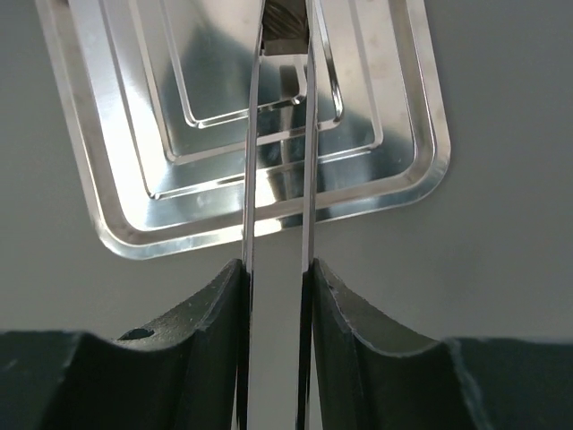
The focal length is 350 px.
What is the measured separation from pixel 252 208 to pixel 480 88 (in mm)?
177

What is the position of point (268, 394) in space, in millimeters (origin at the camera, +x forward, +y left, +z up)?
(266, 14, -135)

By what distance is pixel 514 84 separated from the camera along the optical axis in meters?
0.235

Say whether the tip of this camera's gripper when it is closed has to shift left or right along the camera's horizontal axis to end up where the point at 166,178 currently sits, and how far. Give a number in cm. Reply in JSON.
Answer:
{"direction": "left", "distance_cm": 8.5}

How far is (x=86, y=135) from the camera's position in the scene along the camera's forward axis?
0.833ft

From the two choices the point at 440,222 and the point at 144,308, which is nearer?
the point at 440,222

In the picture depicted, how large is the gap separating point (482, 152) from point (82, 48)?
294mm

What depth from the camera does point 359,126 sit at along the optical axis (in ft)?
0.802

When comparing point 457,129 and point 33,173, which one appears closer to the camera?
point 457,129

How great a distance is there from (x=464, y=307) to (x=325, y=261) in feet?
0.345

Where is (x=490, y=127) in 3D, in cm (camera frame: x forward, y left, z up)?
(23.8, -14.0, 6.2)

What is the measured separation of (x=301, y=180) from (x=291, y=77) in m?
0.072

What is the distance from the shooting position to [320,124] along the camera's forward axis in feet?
0.806

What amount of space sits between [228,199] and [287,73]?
9.8 cm

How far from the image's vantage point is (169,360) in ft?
0.156

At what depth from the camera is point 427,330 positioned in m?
0.254

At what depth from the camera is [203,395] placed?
0.066 m

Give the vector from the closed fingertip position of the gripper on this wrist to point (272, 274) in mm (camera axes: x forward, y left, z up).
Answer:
(109, 6, -21)

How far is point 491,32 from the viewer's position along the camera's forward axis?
0.763 ft

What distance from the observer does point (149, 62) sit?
251mm

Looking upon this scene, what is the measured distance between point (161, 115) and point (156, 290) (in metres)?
0.131

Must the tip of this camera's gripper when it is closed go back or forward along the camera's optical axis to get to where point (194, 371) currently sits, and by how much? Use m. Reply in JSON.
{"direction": "back", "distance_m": 0.090}

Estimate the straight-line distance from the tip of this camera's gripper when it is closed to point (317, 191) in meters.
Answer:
0.111

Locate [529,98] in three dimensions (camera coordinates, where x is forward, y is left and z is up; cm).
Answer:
(23.5, -16.5, 8.1)

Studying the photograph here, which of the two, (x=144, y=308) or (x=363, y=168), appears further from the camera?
(x=144, y=308)
